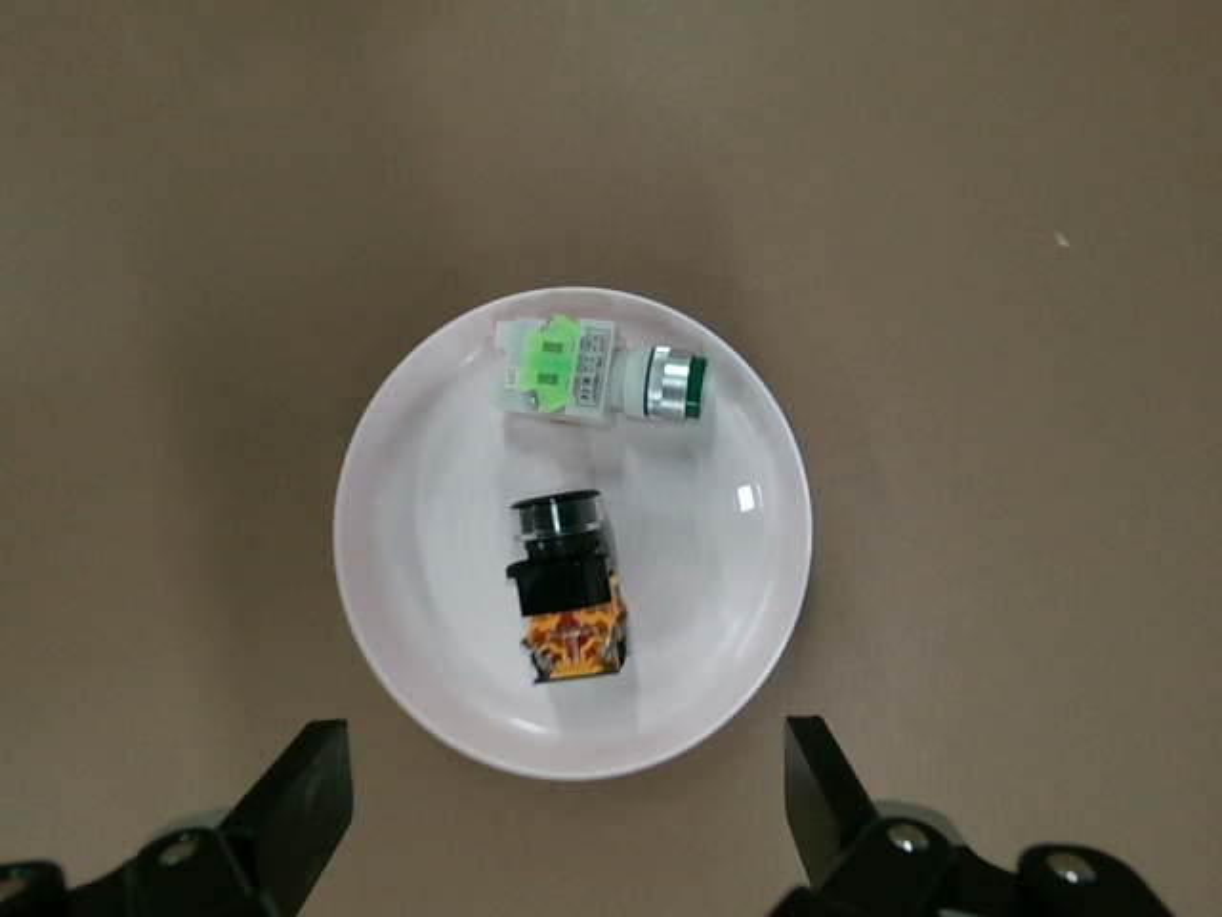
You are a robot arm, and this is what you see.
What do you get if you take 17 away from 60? Taking 17 away from 60 leaves 43.
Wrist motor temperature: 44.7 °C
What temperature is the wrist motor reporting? 44.7 °C
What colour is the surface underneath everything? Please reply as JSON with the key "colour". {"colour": "brown"}
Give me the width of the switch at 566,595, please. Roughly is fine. 37 millimetres.
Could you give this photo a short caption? Two electrical components on a dish
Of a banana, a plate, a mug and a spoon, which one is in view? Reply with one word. Plate
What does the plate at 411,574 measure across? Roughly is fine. 185 millimetres.
